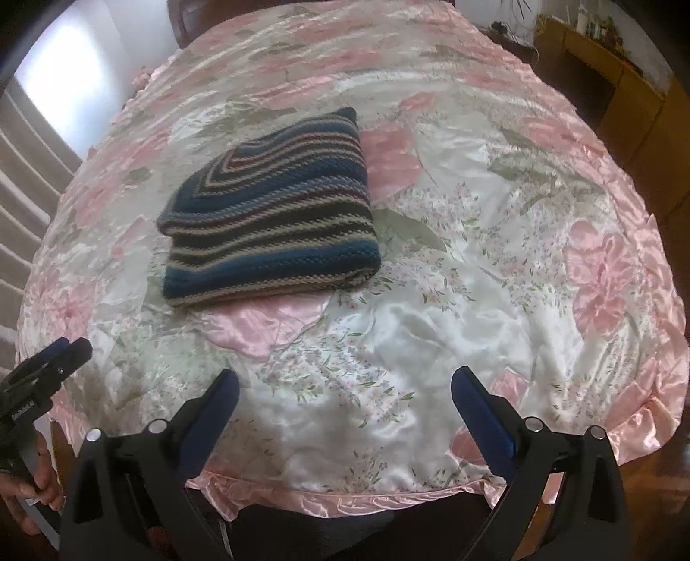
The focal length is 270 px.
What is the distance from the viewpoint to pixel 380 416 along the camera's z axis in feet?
0.75

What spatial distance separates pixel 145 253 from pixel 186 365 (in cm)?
22.3

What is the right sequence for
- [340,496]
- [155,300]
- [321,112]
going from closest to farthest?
[340,496] < [155,300] < [321,112]

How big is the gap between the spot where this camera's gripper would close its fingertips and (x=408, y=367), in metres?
0.13

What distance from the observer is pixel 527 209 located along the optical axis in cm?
26.7

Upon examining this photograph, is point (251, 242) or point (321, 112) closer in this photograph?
point (251, 242)

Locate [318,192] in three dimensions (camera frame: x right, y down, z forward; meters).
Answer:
(-0.028, -0.104, 0.257)

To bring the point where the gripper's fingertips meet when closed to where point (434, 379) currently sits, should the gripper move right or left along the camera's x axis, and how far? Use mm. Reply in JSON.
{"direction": "right", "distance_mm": 82}

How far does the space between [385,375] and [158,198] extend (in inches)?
20.50

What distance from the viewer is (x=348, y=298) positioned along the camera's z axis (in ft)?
0.90

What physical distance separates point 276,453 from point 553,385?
0.965 ft

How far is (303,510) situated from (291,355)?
0.18 metres

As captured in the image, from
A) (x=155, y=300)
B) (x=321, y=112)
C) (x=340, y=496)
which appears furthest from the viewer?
(x=321, y=112)

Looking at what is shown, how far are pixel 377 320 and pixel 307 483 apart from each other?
0.19 meters

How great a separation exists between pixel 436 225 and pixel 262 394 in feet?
0.86

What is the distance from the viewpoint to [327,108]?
1.437 feet

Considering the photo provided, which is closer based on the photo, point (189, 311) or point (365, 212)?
point (365, 212)

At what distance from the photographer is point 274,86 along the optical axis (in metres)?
0.51

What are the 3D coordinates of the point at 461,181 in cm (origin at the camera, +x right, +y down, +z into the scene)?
(15.1, -14.7, 29.9)

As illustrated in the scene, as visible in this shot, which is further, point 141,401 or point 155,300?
point 155,300

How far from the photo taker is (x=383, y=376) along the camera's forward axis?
242 mm

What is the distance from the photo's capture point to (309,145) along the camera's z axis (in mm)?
283

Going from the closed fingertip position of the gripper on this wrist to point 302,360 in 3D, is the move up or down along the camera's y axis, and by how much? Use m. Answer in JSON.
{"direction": "down", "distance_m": 0.029}

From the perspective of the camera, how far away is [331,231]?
0.25 m

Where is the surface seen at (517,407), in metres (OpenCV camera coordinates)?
(0.172, 0.113, 0.206)

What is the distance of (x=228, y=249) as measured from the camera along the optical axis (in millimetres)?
266

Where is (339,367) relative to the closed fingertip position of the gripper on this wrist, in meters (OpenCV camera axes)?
(-0.007, 0.034, 0.119)
